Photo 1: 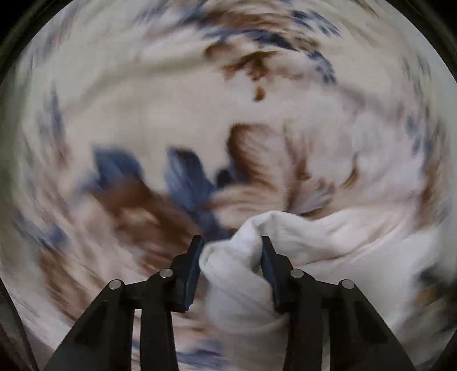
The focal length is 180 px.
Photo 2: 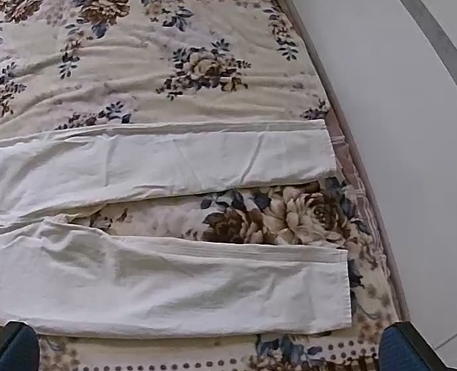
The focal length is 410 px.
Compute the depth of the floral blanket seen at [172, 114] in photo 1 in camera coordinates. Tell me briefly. 0.120 m from the camera.
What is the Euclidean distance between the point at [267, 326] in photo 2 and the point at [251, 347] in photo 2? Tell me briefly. They're about 0.041 m apart.
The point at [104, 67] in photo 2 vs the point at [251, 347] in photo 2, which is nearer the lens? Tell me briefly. The point at [251, 347] in photo 2.
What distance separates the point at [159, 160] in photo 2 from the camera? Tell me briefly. Maybe 0.779 m.
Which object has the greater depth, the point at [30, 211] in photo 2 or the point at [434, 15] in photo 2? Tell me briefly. The farther one is the point at [30, 211] in photo 2.
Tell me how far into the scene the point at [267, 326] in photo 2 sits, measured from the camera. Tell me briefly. The depth is 0.626 m.
